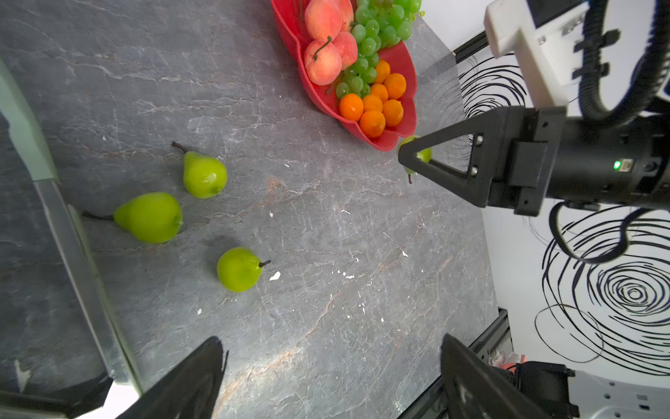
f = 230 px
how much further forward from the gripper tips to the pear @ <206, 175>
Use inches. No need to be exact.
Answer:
Around 4 in.
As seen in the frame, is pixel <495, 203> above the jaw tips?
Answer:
Yes.
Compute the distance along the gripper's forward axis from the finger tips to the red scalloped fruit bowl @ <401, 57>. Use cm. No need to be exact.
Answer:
Around 36 cm.
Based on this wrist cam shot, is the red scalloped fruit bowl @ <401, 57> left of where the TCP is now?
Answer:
No.
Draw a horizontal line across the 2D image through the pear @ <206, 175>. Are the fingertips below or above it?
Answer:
Below.
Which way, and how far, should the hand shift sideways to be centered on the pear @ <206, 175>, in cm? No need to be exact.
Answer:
9 cm left.
